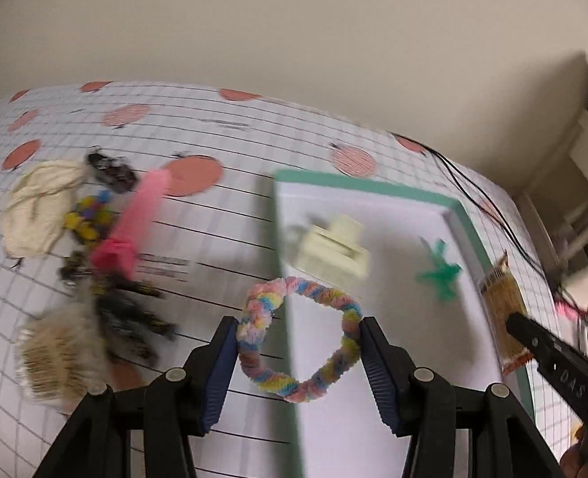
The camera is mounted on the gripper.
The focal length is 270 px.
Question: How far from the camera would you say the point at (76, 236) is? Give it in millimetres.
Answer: 167 mm

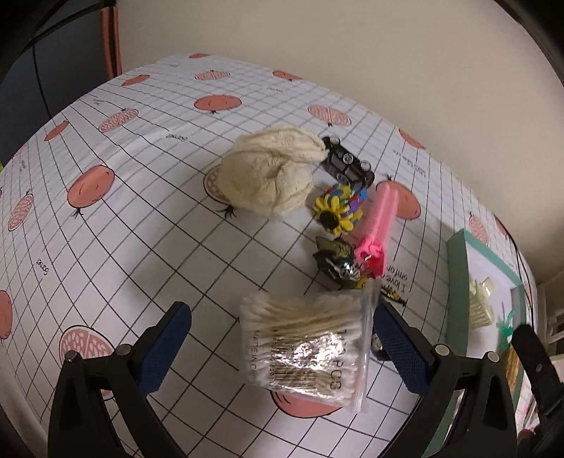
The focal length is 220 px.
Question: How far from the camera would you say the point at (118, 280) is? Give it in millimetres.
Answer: 134 mm

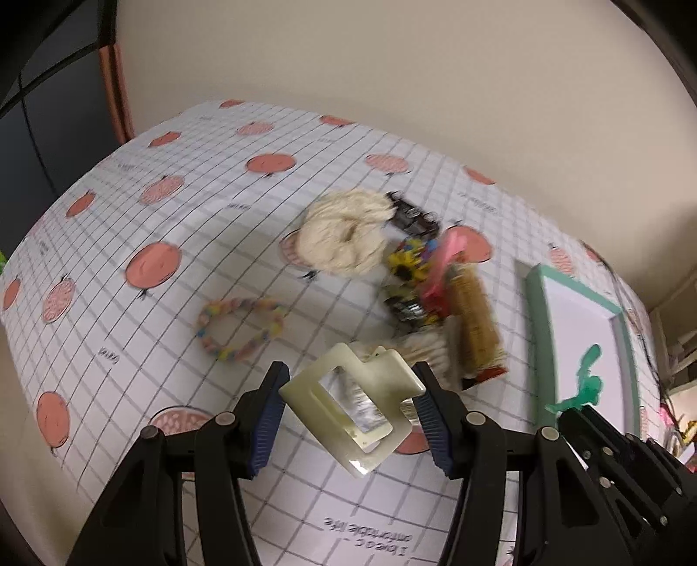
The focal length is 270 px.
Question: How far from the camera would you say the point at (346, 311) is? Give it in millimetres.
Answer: 231 mm

